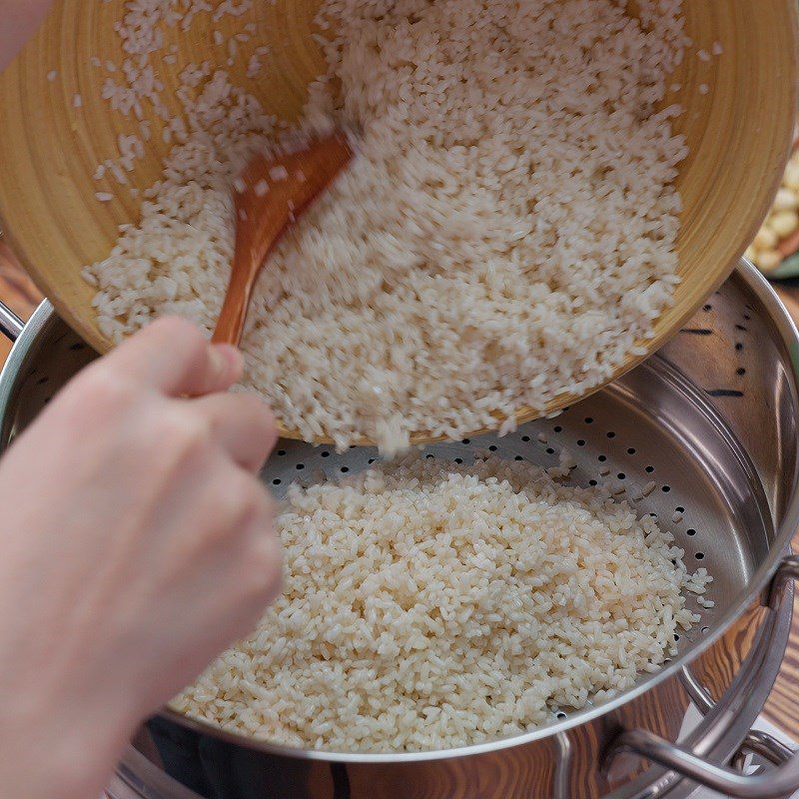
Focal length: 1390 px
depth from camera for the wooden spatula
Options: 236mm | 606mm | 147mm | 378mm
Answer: 606mm
